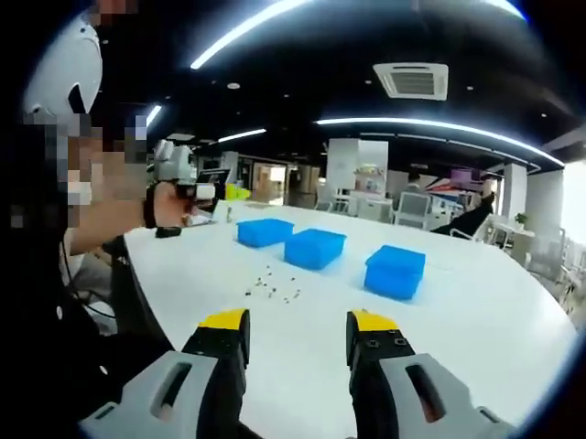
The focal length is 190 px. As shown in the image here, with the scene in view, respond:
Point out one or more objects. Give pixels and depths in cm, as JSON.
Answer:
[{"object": "wrong blue bin", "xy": [314, 248], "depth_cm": 43.8}, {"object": "tiny scattered resistors", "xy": [274, 290], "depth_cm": 33.8}]

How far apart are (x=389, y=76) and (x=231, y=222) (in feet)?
8.112

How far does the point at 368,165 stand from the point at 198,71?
12.449 ft

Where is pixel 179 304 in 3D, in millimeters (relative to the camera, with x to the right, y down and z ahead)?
(-191, 135, 250)

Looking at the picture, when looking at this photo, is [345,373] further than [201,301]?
No

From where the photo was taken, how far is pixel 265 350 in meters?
0.194

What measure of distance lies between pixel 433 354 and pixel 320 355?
0.160 m

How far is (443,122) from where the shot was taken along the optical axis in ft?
8.248

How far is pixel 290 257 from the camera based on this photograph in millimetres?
474

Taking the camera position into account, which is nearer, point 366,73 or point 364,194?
point 366,73

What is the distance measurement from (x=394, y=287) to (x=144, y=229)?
84.9cm

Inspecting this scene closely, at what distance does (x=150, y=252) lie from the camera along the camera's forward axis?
41.0cm

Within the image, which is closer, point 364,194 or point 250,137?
point 364,194

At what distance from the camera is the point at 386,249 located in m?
0.465

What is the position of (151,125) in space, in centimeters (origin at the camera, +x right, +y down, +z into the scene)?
(-396.2, -259.4, 363.6)

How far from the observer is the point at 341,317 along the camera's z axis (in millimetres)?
269

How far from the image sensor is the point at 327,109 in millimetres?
3330

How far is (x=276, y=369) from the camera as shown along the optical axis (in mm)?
167
